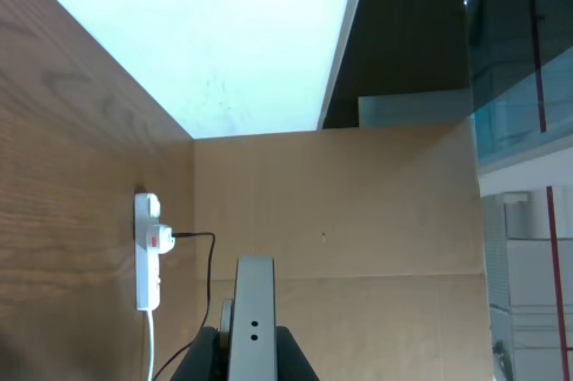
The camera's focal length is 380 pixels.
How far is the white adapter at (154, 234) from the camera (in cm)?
69.7
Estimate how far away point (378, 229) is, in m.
1.047
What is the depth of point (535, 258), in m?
2.741
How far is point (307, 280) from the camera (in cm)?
106.9
